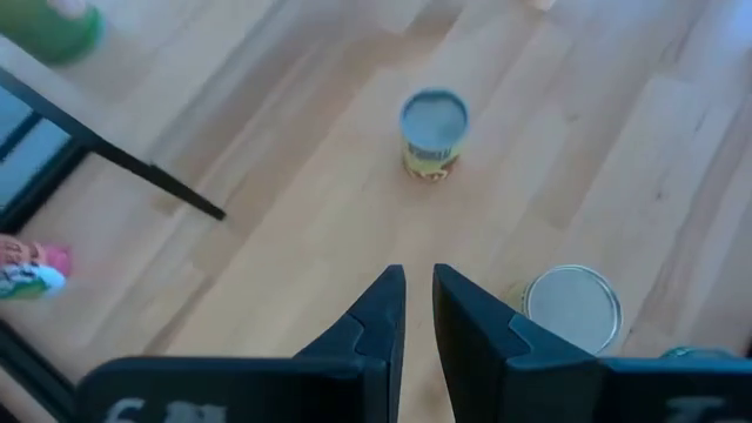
(1) In the camera image, if the gripper moves a little to the right, is it moving away from or toward the yellow-green can located at (435, 111)?
Solution: toward
(2) Sweeping right in the camera image, does the gripper travel toward or away from the yellow-green can located at (435, 111)?
Solution: toward
(3) Swiping the green can located at (53, 27) away from the gripper: right or left, from the camera's view?
Solution: left
